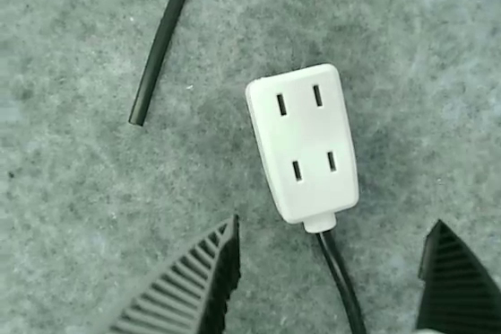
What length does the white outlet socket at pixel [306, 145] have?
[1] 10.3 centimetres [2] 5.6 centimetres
[2] 5.6 centimetres
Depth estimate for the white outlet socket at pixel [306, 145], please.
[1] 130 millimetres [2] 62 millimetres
[1] 130 millimetres
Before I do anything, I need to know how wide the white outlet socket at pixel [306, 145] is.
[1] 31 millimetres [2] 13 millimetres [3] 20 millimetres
[1] 31 millimetres
